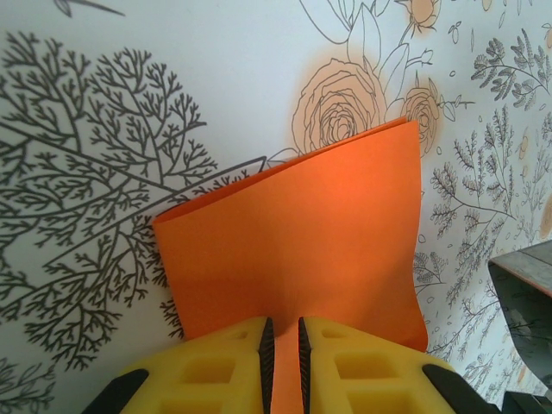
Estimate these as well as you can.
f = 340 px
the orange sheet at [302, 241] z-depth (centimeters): 9.5
